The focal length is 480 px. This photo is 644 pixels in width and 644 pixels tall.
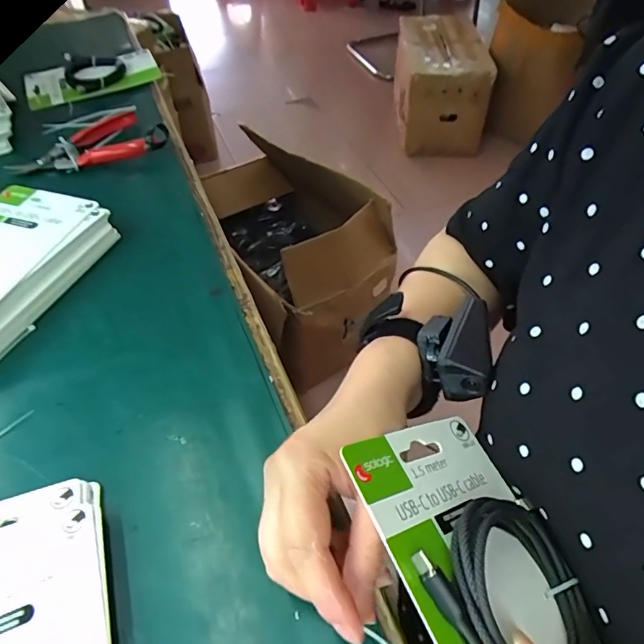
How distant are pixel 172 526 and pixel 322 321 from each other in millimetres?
800

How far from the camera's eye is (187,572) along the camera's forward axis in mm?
273

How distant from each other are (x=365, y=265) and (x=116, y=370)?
772 millimetres

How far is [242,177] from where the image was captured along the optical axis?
1.408 meters

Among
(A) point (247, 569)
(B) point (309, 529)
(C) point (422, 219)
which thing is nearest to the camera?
(B) point (309, 529)

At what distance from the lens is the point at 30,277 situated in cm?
38.6

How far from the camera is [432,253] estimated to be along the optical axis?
39.5 cm

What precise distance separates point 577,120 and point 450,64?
186.3 cm

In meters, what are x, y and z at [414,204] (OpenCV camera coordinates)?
(0.359, -0.454, 1.863)

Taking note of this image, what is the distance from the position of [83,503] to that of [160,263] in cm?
22.0

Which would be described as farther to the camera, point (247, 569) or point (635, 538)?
point (247, 569)

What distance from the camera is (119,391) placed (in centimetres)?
34.9

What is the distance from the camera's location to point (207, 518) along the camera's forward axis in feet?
0.954

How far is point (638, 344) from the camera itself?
19.2 cm

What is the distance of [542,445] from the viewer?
0.740ft

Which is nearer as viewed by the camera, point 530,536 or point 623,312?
point 623,312

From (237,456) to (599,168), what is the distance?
0.862ft

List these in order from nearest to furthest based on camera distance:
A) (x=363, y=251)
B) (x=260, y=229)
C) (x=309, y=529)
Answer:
(x=309, y=529) → (x=363, y=251) → (x=260, y=229)

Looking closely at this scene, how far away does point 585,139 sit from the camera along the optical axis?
9.55 inches

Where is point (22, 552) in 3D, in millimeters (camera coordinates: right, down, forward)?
(-167, 129, 270)

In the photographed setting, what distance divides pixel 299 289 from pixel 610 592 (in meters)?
0.836

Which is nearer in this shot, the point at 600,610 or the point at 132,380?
the point at 600,610

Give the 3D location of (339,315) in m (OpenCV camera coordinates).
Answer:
(0.038, -0.014, 1.089)
